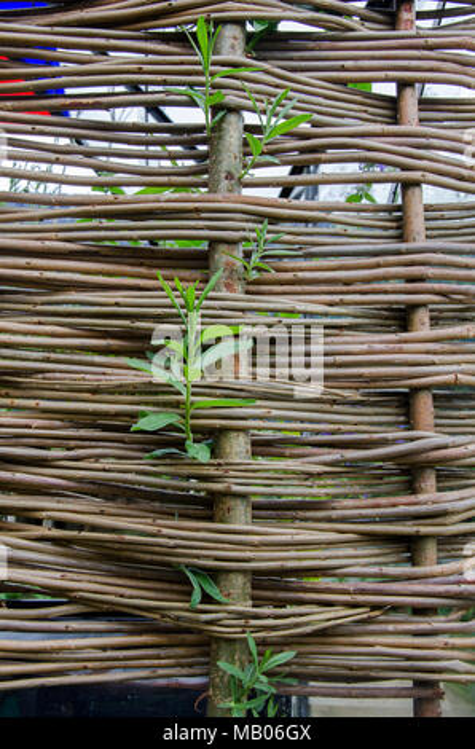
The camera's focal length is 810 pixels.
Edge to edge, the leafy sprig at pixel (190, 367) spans 5.9 inches.
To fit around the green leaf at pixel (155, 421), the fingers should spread 0.7 inches.
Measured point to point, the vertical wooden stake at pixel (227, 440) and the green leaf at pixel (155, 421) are 3.5 inches apart.
